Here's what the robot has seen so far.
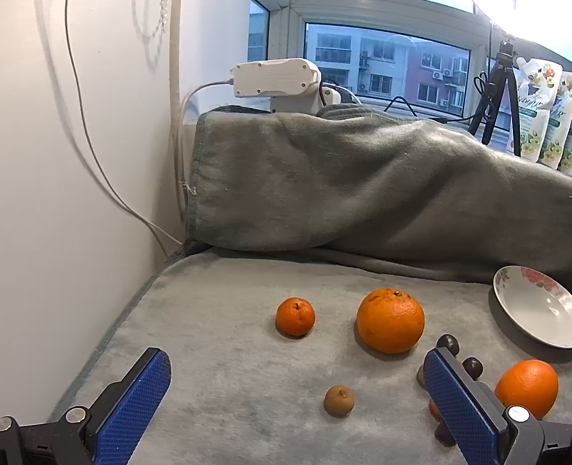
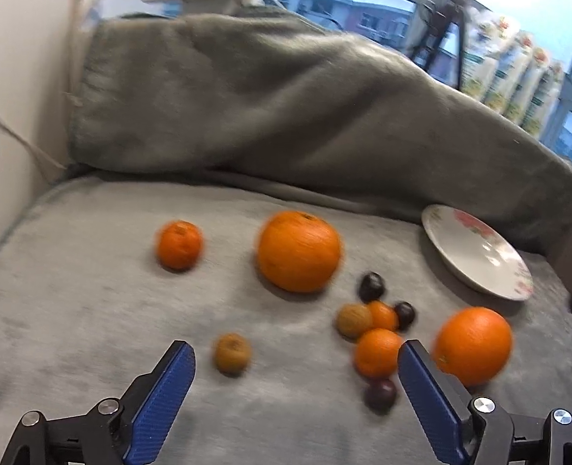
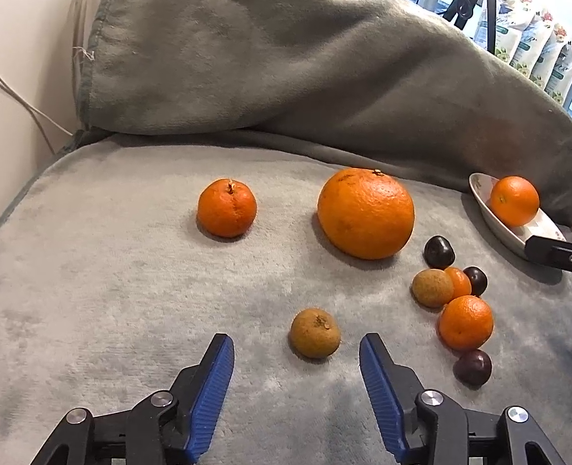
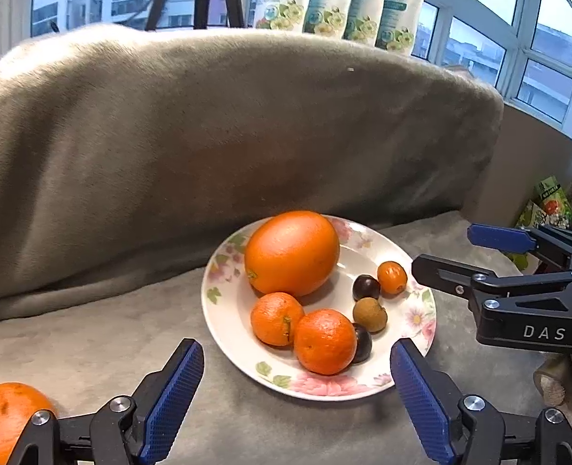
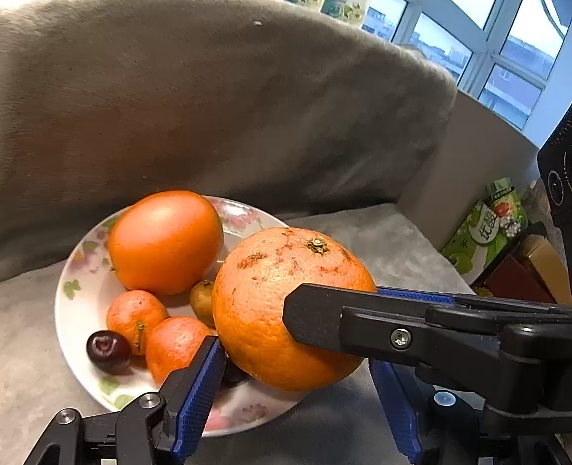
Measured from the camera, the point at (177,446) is 5.7 centimeters away.
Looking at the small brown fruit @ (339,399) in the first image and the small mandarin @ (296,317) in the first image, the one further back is the small mandarin.
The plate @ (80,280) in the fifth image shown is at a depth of 15.5 centimeters.
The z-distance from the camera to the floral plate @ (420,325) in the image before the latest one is 20.4 centimeters.
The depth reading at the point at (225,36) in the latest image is 16.0 centimeters.
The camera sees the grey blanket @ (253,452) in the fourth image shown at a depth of 14.6 centimeters.
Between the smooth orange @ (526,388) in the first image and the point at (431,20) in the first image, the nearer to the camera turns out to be the smooth orange @ (526,388) in the first image.
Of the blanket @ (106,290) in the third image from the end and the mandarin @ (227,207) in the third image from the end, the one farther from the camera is the mandarin.
